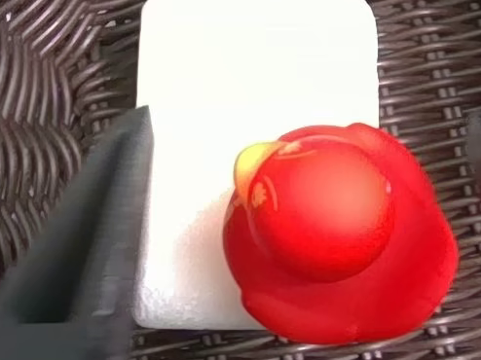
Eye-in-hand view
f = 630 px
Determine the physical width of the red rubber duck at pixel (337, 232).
4.4 cm
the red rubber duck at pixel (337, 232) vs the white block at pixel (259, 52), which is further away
The white block lies farther out.
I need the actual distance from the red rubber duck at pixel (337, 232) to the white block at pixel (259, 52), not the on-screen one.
About 6.4 cm, straight-line.
